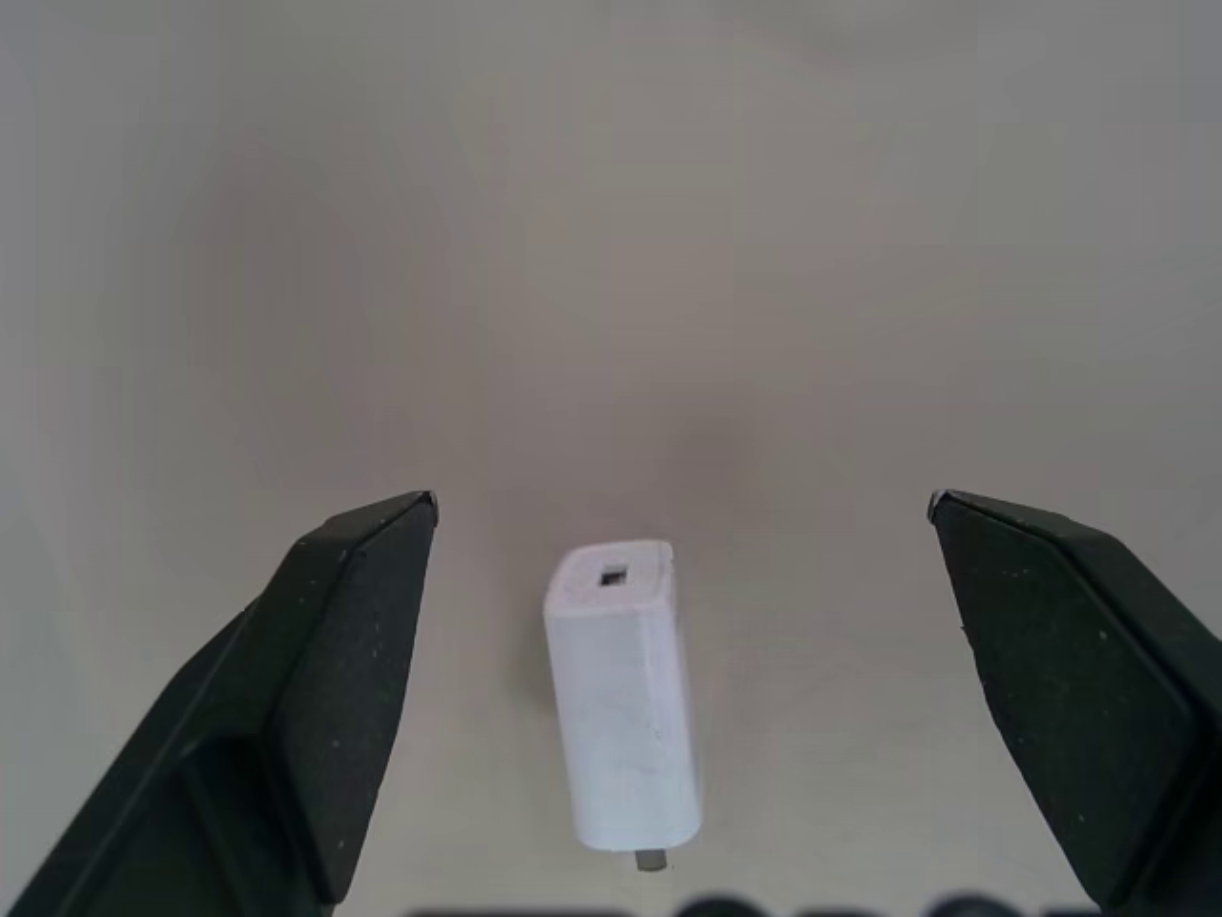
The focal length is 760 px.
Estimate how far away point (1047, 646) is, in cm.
7.6
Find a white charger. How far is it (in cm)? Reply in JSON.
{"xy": [621, 698], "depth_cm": 14.3}
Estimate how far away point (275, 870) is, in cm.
6.3
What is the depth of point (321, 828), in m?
0.065
